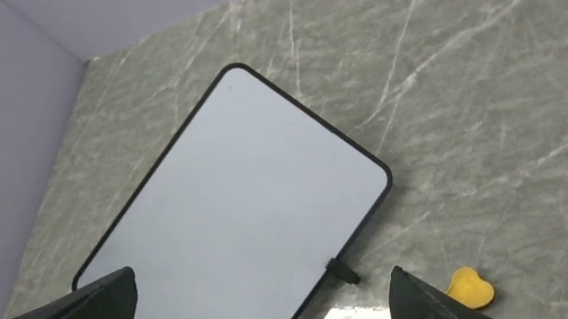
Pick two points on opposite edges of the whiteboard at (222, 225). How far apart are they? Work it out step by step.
Actual size ≈ 20.3 cm
Endpoints: (150, 173), (311, 291)
Size in pixels = √((311 − 150)² + (291 − 173)²) = 200 px
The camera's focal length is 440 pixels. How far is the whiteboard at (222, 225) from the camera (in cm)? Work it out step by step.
Distance from the camera = focal length × actual size ÷ size in pixels = 440 × 20.3 ÷ 200 = 44.7 cm
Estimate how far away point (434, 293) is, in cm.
11.8
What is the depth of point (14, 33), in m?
0.893
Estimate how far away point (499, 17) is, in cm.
47.6
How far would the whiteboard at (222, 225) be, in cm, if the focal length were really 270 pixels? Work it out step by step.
Distance from the camera = focal length × actual size ÷ size in pixels = 270 × 20.3 ÷ 200 = 27.4 cm
